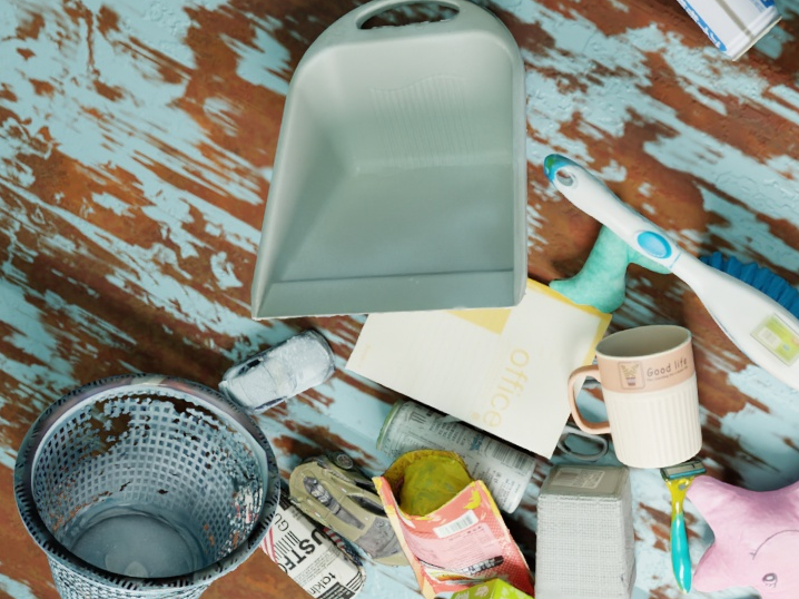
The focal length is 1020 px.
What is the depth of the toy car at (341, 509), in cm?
103.3
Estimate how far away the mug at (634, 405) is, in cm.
90.5
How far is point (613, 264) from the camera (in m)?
0.881
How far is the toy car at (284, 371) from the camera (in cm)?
99.8
